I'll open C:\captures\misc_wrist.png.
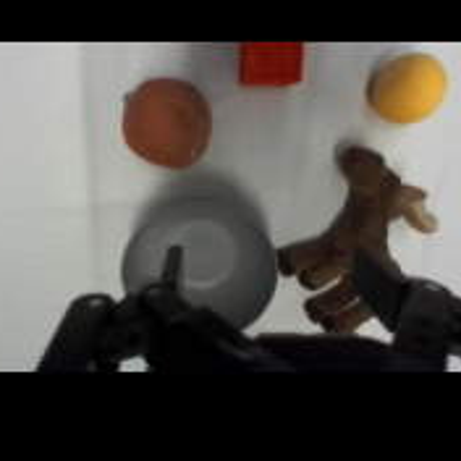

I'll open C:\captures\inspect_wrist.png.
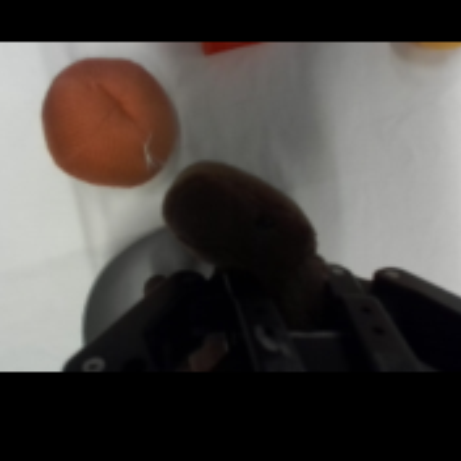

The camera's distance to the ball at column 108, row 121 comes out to 188 millimetres.
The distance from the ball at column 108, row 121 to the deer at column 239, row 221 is 119 millimetres.
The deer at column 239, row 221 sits 125 millimetres from the camera.
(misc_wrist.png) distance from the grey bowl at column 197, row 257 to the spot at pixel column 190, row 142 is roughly 163 millimetres
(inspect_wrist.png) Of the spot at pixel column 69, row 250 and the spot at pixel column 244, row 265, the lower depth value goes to the spot at pixel column 244, row 265.
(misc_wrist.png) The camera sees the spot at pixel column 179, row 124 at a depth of 293 millimetres.
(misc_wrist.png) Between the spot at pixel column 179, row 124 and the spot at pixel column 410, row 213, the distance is 264 millimetres.
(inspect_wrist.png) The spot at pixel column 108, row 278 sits 225 millimetres from the camera.
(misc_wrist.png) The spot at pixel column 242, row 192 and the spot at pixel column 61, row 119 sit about 227 millimetres from each other.
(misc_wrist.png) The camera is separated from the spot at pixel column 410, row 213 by 355 millimetres.
